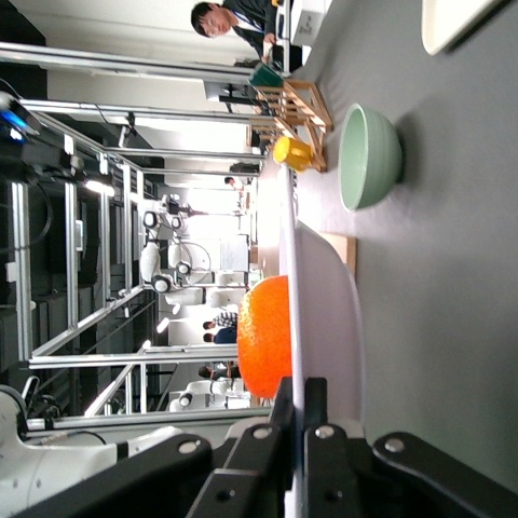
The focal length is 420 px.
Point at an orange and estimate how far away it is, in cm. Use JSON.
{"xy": [266, 313], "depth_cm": 21.0}
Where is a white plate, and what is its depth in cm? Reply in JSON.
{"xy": [447, 18], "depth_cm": 39.9}
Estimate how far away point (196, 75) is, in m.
1.458
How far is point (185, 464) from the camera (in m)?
0.104
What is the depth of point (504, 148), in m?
0.317
